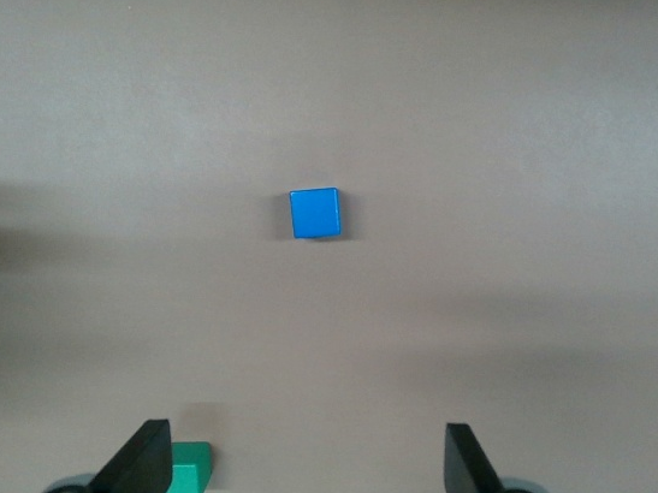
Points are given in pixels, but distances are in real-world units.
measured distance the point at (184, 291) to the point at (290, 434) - 22.0 centimeters
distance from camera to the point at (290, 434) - 57.4 centimeters
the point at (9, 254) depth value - 55.3 centimeters
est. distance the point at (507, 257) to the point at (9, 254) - 58.5 centimeters
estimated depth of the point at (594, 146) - 52.4 centimeters
